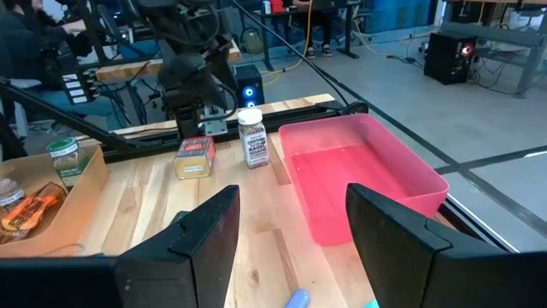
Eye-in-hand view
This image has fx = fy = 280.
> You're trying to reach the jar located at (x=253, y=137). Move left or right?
Going by the photo, left.
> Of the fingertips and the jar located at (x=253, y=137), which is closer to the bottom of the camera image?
The fingertips are nearer the bottom of the camera image than the jar located at (x=253, y=137).
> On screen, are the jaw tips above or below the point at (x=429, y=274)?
The jaw tips appear above the point at (x=429, y=274) in the photo.
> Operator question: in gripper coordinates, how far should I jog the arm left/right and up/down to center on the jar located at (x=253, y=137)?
It's 5.0 cm left and 9.7 cm down in the gripper's frame.
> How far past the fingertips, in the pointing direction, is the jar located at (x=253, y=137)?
Something like 40.6 cm.
